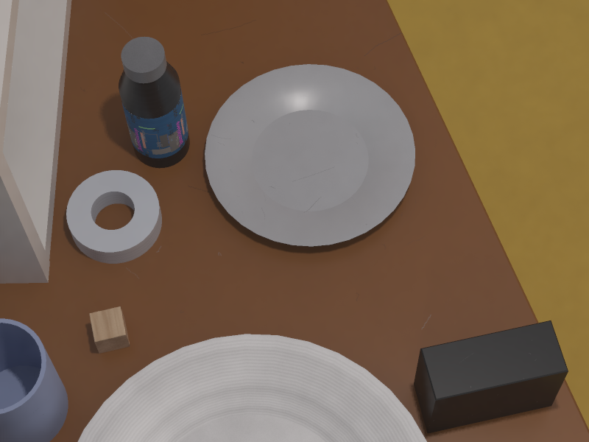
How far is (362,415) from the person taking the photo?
2.859 ft

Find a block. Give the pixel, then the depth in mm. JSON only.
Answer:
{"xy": [109, 329], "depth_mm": 893}

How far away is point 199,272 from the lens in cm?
93.6

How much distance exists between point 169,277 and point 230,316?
5.5 cm

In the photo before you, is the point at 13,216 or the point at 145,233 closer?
the point at 13,216

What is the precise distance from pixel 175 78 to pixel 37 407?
0.817 feet

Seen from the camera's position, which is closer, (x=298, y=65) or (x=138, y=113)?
(x=138, y=113)

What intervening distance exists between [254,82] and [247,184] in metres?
0.09

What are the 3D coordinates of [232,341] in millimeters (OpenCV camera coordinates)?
(-43, 84, 893)

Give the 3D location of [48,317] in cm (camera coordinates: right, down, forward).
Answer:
(-17.7, 6.9, 92.2)

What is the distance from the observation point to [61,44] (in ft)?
3.31

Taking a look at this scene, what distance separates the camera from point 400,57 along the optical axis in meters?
1.02

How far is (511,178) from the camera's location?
1799 millimetres

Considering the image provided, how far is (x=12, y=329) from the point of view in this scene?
0.84m

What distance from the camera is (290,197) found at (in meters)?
0.96

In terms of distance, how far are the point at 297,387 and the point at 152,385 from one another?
0.10 m

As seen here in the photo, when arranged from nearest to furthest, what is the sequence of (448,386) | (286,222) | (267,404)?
(448,386)
(267,404)
(286,222)

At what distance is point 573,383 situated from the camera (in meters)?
1.66
